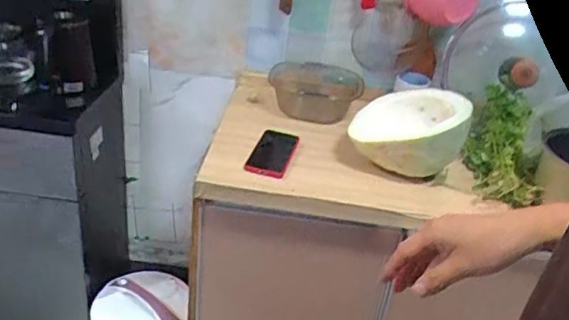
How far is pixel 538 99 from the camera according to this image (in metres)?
1.188

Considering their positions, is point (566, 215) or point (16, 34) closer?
point (566, 215)

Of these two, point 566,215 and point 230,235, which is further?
point 230,235

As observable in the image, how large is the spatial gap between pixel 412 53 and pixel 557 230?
2.862ft

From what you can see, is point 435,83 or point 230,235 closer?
point 230,235

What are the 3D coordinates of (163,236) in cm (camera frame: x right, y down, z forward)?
(-36.5, 23.1, 161.4)

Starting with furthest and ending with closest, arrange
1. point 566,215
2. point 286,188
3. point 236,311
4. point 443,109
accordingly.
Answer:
point 236,311, point 443,109, point 286,188, point 566,215

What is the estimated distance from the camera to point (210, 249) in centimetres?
110.1

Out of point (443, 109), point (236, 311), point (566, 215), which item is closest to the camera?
point (566, 215)

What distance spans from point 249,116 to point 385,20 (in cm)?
41.5

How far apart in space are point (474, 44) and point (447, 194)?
426mm

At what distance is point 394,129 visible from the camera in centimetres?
108.3

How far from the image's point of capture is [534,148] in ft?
3.440

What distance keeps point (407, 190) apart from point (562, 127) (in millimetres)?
315

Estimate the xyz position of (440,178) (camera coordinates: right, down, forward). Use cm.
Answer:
(30.7, 3.6, 104.8)

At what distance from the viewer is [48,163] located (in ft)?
3.795

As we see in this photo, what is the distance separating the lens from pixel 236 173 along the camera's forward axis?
985mm

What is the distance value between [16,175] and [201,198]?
44.1 cm

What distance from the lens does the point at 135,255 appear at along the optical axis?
1614mm

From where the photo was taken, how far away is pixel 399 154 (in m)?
1.003

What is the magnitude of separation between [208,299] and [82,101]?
1.834 feet

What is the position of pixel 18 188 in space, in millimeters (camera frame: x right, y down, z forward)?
(-576, 61, 1153)

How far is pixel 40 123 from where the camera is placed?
3.608ft
